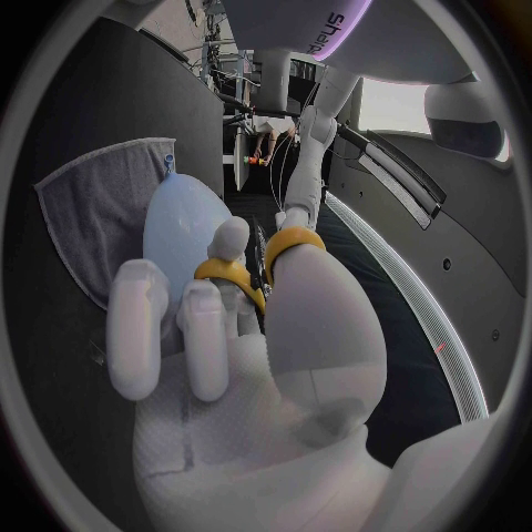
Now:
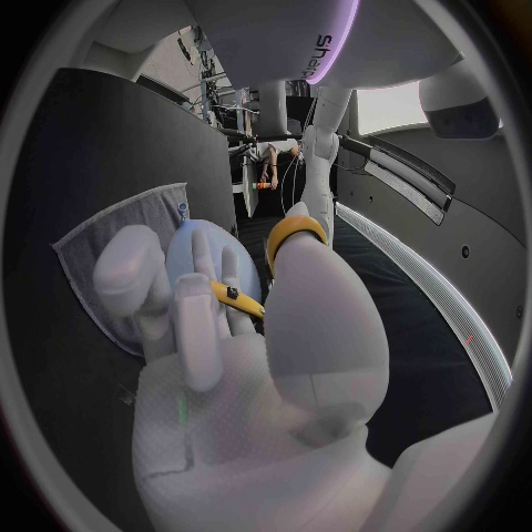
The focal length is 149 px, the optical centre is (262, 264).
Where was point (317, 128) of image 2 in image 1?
[317, 109]
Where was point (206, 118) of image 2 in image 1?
[204, 81]
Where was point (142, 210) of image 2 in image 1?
[127, 159]
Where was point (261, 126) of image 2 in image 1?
[259, 100]
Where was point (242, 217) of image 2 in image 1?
[230, 190]
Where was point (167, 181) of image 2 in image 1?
[156, 134]
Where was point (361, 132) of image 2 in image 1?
[361, 127]
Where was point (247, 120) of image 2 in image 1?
[246, 90]
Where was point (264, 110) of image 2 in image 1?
[265, 84]
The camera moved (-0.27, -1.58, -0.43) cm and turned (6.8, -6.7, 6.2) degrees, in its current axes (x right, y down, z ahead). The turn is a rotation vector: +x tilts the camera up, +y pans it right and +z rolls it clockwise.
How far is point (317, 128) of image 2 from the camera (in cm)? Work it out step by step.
Match in image 1: (317, 109)
Lens distortion: too large to triangulate
Depth ≈ 38.1 cm
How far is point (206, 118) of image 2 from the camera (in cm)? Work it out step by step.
Match in image 1: (204, 81)
Lens distortion: too large to triangulate
Depth ≈ 103.5 cm
